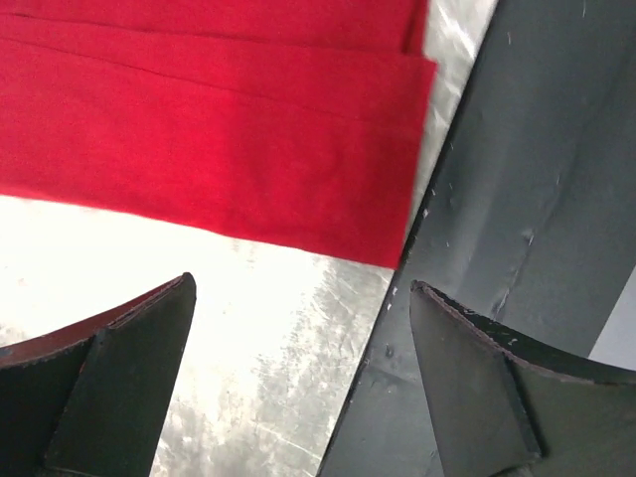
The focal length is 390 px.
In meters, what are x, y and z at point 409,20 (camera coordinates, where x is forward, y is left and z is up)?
(0.218, -0.053, 0.125)

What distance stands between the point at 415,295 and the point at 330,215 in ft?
0.38

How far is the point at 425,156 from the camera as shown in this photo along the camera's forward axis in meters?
0.23

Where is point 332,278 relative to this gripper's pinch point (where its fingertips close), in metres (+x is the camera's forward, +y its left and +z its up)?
(0.108, -0.016, -0.007)

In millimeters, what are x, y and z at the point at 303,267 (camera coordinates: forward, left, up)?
(261, 9, -18)

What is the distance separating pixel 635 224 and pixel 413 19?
16.5cm

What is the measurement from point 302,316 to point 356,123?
131 mm

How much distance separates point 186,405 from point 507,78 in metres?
0.32

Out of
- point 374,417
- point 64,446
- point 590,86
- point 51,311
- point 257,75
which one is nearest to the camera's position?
point 64,446

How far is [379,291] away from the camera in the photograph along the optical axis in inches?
9.91

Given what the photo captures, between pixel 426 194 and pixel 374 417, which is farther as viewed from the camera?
pixel 374 417

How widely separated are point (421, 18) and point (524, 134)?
87mm

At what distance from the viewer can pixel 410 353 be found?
252mm

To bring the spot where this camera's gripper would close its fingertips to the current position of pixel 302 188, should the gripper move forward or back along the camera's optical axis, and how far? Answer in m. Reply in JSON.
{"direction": "forward", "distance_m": 0.098}

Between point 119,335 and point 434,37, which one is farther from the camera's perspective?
point 434,37

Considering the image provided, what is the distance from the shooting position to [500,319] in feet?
0.76

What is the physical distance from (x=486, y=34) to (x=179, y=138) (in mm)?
198

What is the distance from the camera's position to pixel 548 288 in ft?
0.73

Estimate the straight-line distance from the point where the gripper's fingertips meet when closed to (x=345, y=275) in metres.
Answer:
0.11

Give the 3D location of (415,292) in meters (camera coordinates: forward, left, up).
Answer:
(0.143, -0.037, -0.019)

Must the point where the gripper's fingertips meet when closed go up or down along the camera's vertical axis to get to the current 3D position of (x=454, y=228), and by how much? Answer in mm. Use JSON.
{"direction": "up", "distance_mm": 25}

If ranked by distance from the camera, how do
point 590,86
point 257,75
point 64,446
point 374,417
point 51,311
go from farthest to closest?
1. point 51,311
2. point 374,417
3. point 257,75
4. point 590,86
5. point 64,446

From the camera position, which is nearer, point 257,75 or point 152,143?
point 257,75

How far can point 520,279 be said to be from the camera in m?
0.23

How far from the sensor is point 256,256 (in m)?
0.27

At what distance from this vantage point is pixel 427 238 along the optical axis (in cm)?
23.8

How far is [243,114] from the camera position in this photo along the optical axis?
24.7cm
